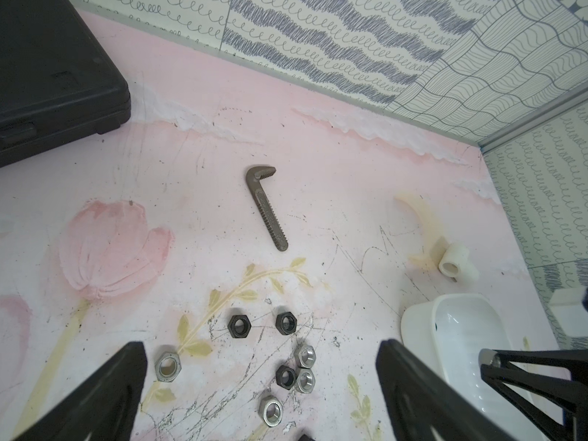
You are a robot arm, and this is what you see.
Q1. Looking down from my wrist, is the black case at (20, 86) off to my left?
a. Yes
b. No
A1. a

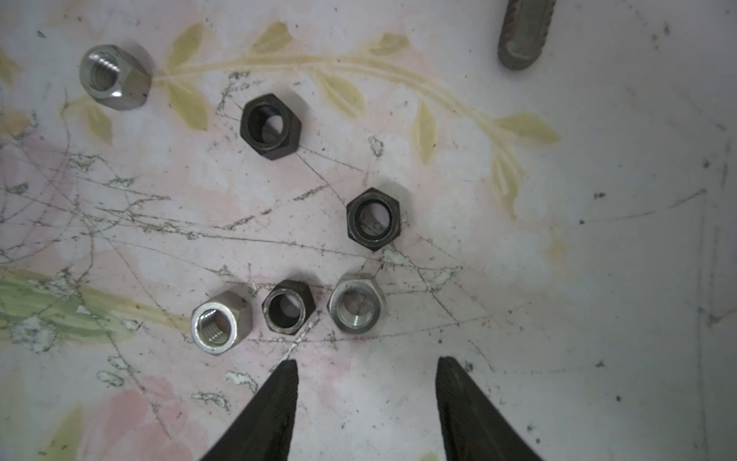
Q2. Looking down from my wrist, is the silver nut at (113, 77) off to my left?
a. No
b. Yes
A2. b

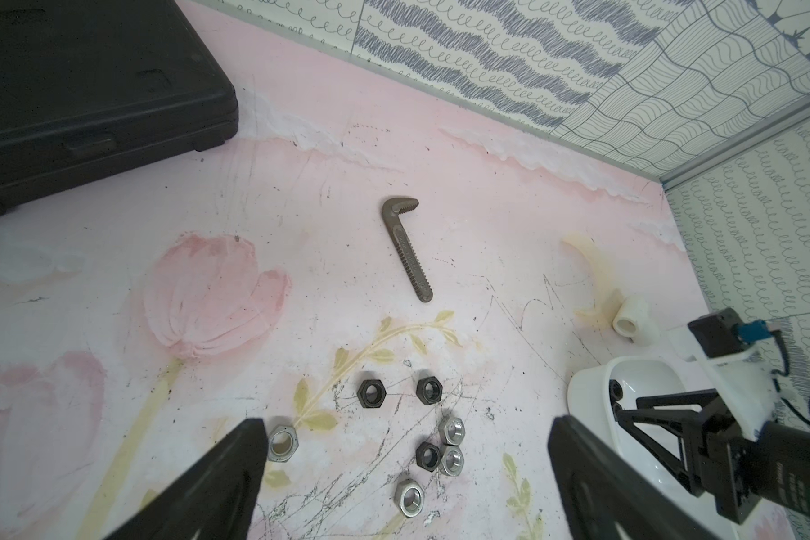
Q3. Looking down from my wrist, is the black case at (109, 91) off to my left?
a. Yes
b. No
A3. a

